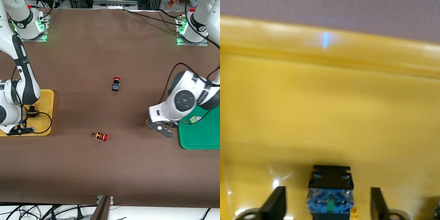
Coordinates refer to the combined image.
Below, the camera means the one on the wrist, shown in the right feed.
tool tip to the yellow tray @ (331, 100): 0.08 m
